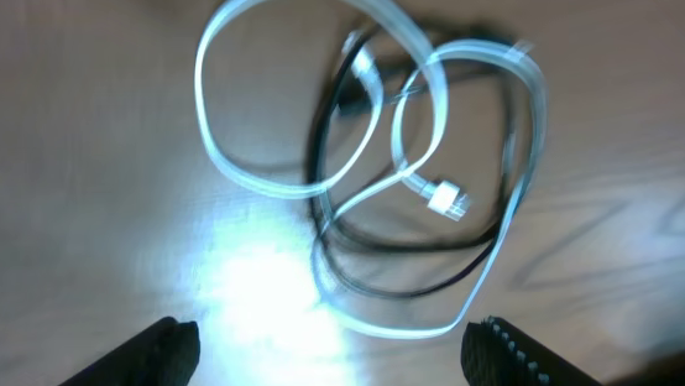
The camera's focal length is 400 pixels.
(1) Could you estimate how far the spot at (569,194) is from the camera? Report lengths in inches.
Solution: 11 in.
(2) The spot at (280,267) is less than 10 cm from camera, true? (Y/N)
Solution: N.
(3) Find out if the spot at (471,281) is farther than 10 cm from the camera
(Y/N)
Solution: Y.
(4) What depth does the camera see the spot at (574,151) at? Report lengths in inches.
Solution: 11 in.
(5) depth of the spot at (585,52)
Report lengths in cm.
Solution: 26 cm.
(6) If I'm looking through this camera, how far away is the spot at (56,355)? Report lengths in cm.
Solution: 22 cm.
